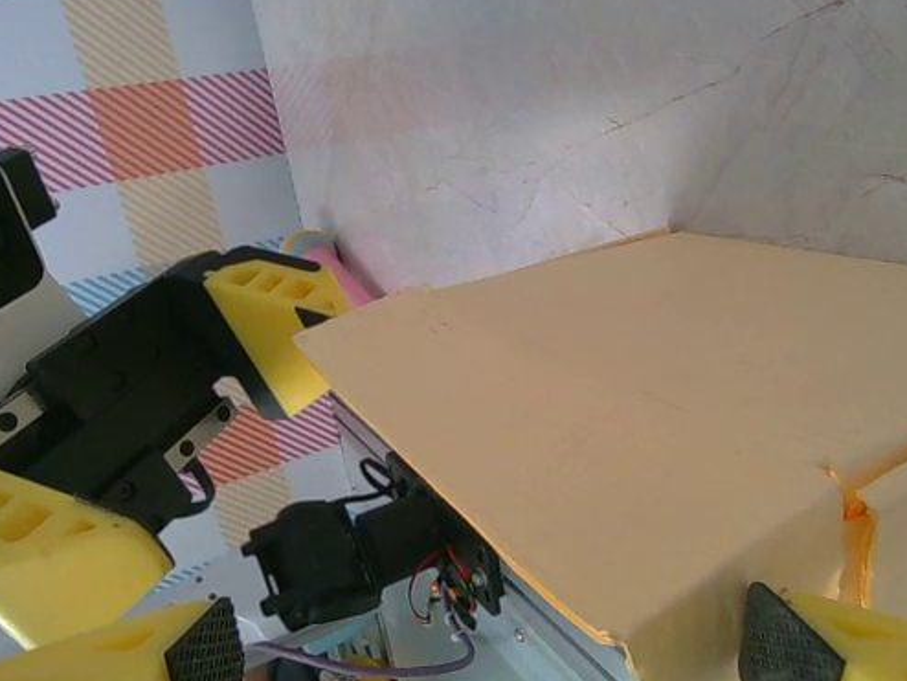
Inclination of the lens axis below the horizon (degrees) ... 22 degrees
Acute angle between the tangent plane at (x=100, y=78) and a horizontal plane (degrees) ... 89 degrees
